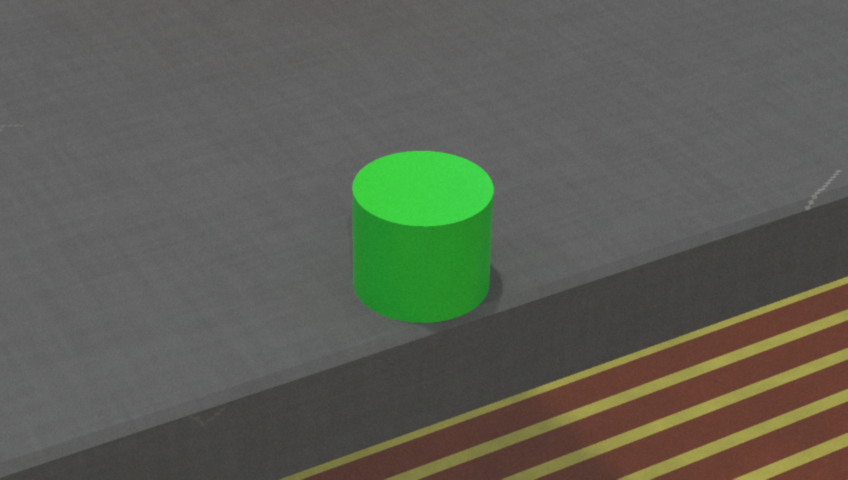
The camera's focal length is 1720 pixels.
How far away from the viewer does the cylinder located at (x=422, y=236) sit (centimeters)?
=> roughly 36.6 centimeters
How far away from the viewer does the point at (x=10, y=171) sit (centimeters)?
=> roughly 42.8 centimeters
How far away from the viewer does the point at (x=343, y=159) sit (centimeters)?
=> roughly 43.5 centimeters
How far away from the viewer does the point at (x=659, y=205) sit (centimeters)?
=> roughly 42.0 centimeters
